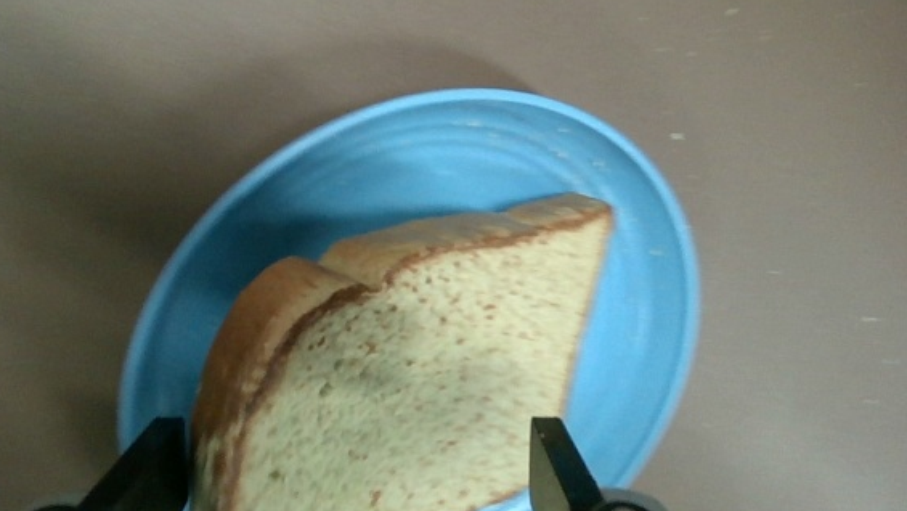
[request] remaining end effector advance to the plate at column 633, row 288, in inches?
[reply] 3 inches
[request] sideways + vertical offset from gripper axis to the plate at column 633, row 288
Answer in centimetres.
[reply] right by 10 centimetres; up by 2 centimetres
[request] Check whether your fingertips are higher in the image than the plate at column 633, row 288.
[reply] no
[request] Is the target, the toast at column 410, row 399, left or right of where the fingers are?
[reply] right
